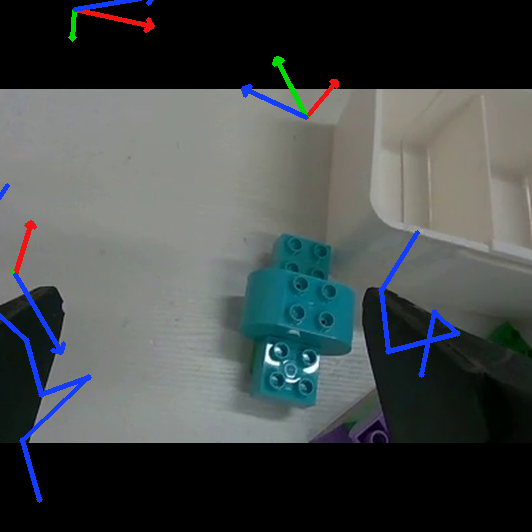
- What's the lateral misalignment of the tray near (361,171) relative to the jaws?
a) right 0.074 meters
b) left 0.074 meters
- a)
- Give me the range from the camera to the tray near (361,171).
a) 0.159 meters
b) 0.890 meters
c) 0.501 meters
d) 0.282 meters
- d)
